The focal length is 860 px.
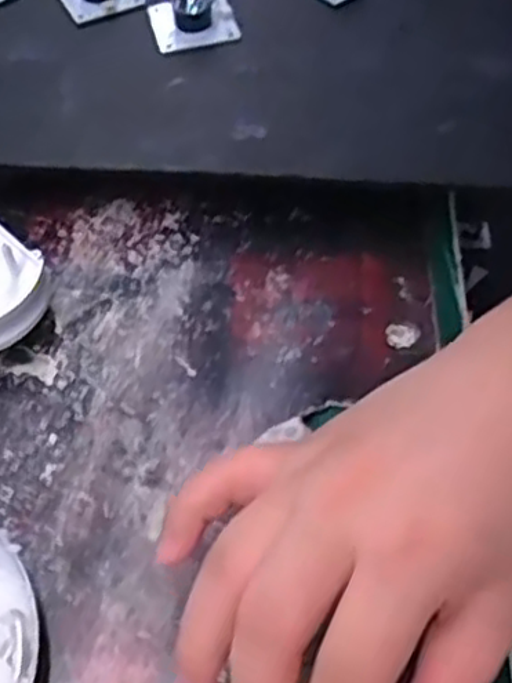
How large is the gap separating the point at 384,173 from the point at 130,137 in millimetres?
123

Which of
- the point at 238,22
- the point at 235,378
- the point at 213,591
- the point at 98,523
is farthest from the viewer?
the point at 238,22

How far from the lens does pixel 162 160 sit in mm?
412

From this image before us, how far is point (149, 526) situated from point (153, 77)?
0.25 m

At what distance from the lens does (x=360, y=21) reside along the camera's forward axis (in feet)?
1.59

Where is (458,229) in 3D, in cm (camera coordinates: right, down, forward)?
(9.3, -5.2, 40.8)

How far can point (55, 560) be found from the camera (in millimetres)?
317

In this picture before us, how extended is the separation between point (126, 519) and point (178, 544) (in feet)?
0.27

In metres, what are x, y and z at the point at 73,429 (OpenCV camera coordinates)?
(-0.076, 0.037, 0.353)

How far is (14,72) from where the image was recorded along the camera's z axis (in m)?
0.46

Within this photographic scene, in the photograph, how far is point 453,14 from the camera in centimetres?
47.7

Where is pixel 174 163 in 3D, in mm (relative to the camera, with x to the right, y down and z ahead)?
(-40, -85, 412)

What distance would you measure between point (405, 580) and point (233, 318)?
195 mm

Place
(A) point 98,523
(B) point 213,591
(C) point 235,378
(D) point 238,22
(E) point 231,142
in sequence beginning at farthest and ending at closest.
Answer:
(D) point 238,22 → (E) point 231,142 → (C) point 235,378 → (A) point 98,523 → (B) point 213,591

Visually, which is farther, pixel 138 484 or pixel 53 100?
pixel 53 100

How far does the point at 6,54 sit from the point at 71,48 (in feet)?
0.12

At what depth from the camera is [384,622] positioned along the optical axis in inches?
8.36

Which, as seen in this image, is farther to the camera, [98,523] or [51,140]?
[51,140]

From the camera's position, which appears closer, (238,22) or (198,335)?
(198,335)

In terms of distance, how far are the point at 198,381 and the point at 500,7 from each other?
0.950 feet

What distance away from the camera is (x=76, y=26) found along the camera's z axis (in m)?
0.49

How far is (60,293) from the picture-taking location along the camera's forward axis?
0.40m

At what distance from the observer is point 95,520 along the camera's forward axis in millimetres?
325
